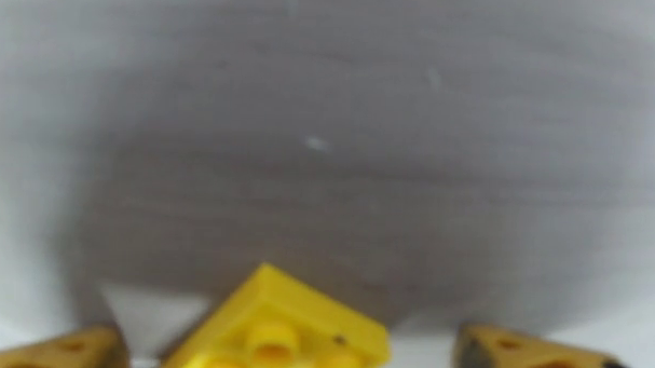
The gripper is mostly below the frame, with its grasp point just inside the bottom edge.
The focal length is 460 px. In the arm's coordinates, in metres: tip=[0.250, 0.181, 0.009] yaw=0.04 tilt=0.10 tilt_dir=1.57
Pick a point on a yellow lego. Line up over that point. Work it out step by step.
Yellow lego: pixel (282, 350)
Where the gripper would land: (306, 355)
Error right in the picture ≈ -0.004 m
Error up in the picture ≈ 0.014 m
Picture right, in the arm's axes = (cos(yaw), sin(yaw)) = (cos(0.04), sin(0.04)) = (0.999, 0.040)
Picture up, in the arm's axes = (-sin(yaw), cos(yaw)) = (-0.040, 0.999)
Move = error right × picture right + error up × picture up = -0.004 × (0.999, 0.040) + 0.014 × (-0.040, 0.999) = (-0.005, 0.014) m
Goal = tip + move = (0.250, 0.181) + (-0.005, 0.014) = (0.245, 0.195) m
Distance to move = √((-0.005)² + 0.014²) = 0.015 m
Lined up to begin with (within 0.02 m)? 0.015 < 0.02, so yes
